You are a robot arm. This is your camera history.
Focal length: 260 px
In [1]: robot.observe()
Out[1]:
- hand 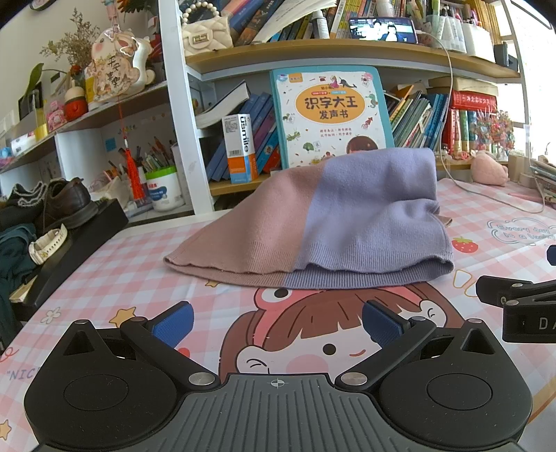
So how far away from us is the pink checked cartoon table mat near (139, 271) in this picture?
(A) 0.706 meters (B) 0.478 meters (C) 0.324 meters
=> C
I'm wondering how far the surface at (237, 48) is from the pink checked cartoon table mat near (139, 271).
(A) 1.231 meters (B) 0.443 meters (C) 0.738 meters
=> B
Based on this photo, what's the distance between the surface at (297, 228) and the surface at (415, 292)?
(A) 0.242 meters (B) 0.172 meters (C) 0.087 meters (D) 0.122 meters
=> B
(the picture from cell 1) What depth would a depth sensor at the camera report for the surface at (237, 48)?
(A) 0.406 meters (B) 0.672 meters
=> A
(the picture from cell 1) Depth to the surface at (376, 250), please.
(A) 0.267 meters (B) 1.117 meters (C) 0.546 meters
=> A
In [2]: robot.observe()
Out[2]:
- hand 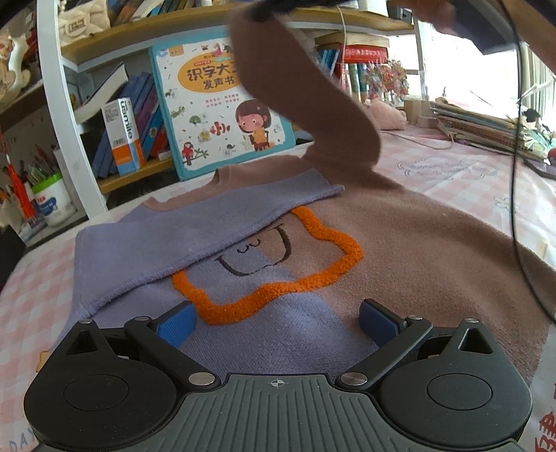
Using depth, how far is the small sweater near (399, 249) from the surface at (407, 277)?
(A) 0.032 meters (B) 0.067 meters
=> A
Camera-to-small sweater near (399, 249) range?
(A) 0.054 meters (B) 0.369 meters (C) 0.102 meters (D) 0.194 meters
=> D
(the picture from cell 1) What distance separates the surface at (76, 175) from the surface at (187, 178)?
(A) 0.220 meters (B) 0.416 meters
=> B
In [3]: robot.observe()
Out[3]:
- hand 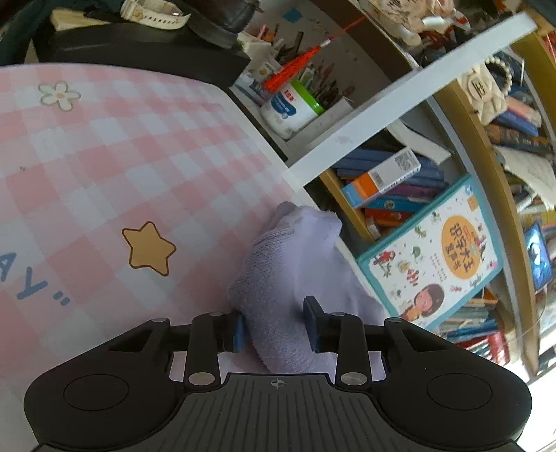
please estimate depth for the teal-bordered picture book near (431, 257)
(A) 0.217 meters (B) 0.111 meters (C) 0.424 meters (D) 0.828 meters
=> C
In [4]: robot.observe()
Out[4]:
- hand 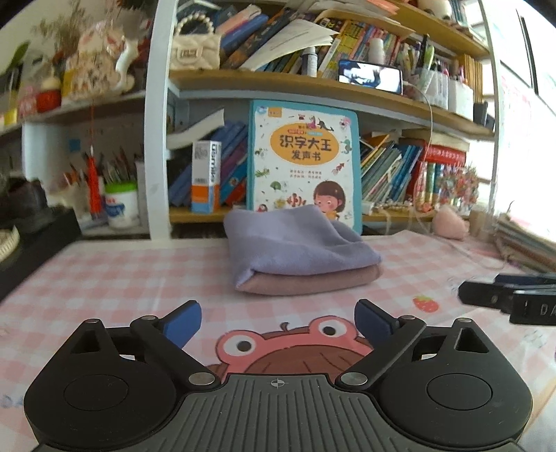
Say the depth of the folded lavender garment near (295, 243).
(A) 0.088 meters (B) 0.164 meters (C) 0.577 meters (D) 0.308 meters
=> D
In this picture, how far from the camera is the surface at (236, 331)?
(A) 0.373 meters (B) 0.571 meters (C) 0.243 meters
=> C
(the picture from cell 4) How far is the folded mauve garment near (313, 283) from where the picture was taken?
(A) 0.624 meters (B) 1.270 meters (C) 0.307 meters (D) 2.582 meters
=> C
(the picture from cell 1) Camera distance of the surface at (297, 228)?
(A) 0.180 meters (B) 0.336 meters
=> B
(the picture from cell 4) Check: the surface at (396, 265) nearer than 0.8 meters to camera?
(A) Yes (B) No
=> A
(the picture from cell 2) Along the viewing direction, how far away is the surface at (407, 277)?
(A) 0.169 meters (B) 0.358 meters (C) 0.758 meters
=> A
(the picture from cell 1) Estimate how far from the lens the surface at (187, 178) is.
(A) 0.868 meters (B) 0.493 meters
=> B
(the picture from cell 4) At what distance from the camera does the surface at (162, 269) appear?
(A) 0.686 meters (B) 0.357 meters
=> B
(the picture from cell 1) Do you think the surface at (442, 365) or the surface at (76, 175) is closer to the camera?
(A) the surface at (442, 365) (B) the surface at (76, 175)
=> A
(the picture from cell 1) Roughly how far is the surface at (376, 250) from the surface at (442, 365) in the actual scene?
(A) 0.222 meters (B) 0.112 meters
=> A
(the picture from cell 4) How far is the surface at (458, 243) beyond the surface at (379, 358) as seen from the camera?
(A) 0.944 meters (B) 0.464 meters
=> B
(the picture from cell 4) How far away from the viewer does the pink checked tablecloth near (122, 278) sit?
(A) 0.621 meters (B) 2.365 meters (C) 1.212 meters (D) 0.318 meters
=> D
